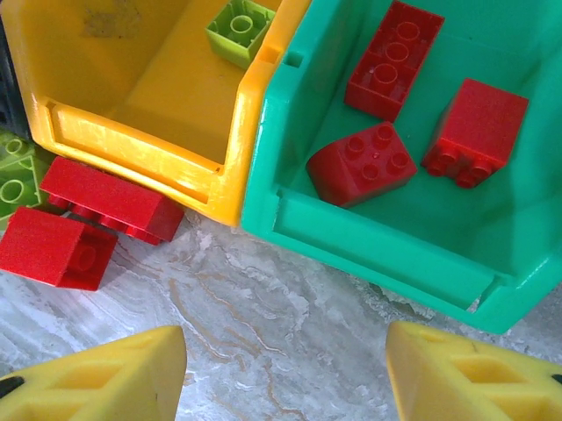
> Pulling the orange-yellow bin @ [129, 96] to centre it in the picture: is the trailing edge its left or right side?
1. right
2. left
2.
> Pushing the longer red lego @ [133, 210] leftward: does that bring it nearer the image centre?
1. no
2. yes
1.
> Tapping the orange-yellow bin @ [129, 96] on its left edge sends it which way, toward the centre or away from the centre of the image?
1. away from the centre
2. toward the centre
2.
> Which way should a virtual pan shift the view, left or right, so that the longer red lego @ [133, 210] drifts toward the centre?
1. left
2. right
1.
